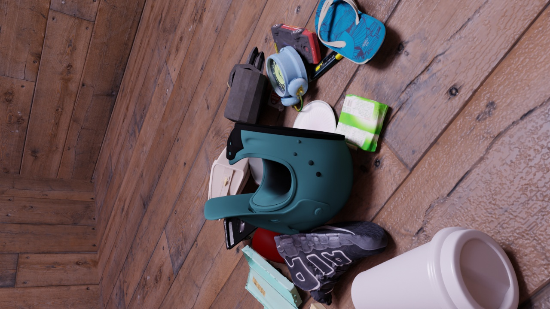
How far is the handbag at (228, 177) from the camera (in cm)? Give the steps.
Edge pixels: (224, 148), (224, 196)
Actual size across the line of sight ≈ 13.1 cm
Apparent size = 196 - 148 = 48 px
Focal length ≈ 390 px
Distance = focal length * actual size / apparent size = 390 * 13.1 / 48 = 106.4 cm
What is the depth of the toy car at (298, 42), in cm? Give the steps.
Edge pixels: (271, 33), (319, 50)
Actual size across the line of sight ≈ 12.4 cm
Apparent size = sqrt((319 - 271)^2 + (50 - 33)^2) = 51 px
Distance = focal length * actual size / apparent size = 390 * 12.4 / 51 = 94.8 cm
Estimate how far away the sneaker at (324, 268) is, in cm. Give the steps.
Edge pixels: (274, 239), (388, 239)
Actual size across the line of sight ≈ 21.5 cm
Apparent size = 388 - 274 = 114 px
Distance = focal length * actual size / apparent size = 390 * 21.5 / 114 = 73.6 cm
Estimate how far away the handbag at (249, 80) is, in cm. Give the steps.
Edge pixels: (255, 47), (246, 123)
Actual size across the line of sight ≈ 20.1 cm
Apparent size = sqrt((255 - 246)^2 + (123 - 47)^2) = 77 px
Distance = focal length * actual size / apparent size = 390 * 20.1 / 77 = 101.8 cm
